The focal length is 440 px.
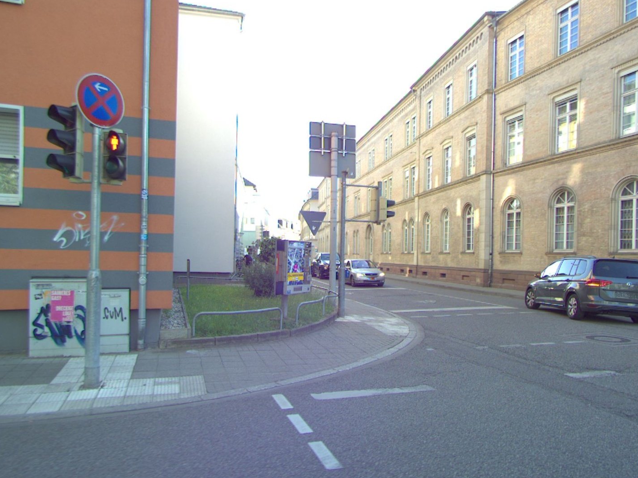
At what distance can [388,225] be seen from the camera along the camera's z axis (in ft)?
131

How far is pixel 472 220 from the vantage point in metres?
25.4

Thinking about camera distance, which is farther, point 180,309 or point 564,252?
point 564,252

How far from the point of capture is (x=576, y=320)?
1083 cm

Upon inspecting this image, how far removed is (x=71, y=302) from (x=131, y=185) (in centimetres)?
186

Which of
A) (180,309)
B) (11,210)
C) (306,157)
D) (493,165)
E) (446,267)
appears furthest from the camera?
(446,267)

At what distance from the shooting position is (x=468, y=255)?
25671mm

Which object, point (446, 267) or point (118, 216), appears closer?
point (118, 216)

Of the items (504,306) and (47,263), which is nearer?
(47,263)

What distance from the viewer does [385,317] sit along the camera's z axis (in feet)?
36.1

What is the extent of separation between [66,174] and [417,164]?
1199 inches

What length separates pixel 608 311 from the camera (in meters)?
10.8

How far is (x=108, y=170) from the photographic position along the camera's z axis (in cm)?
502

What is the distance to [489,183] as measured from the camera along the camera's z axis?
24.3 m

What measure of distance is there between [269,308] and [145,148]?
3.69 metres

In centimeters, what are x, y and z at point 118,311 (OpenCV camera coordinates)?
(-302, 104, 647)

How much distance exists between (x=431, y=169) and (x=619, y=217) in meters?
13.9

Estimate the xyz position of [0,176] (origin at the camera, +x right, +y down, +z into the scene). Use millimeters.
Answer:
(-4780, -898, 6446)

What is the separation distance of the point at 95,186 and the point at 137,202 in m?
0.61

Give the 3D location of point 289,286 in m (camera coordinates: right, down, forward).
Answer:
(-0.59, 0.90, 8.67)

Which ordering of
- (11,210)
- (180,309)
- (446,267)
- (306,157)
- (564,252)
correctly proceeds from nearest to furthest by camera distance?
(11,210) → (180,309) → (306,157) → (564,252) → (446,267)

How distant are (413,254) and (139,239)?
28406 mm

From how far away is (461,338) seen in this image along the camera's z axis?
8438mm
